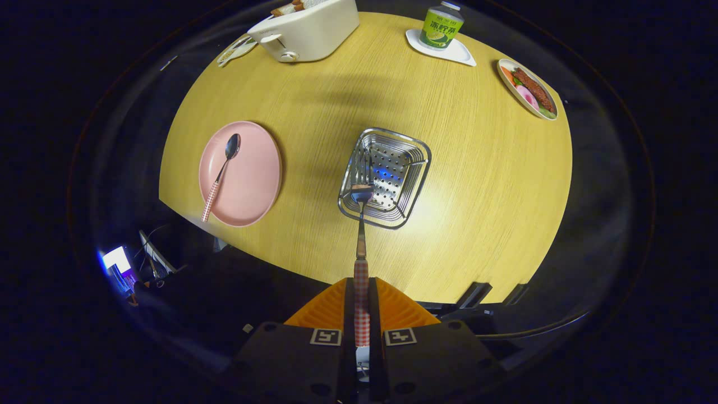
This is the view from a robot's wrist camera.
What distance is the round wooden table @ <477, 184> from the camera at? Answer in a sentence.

The camera's distance to the round wooden table @ <477, 184> comes out to 25.7cm.

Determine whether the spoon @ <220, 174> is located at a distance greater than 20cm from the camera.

yes

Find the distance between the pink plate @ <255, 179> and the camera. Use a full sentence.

The picture puts the pink plate @ <255, 179> at a depth of 27.6cm.

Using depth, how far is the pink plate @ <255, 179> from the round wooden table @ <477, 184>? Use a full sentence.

In the real scene, the pink plate @ <255, 179> and the round wooden table @ <477, 184> are separated by 37.3cm, point to point.

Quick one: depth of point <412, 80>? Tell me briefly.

The camera is separated from point <412, 80> by 22.7cm.

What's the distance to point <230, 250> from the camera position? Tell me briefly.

Looking through the camera, point <230, 250> is about 33.5cm away.

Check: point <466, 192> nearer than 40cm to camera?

yes

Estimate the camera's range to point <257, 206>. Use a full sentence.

By my estimate, point <257, 206> is 28.2cm from the camera.

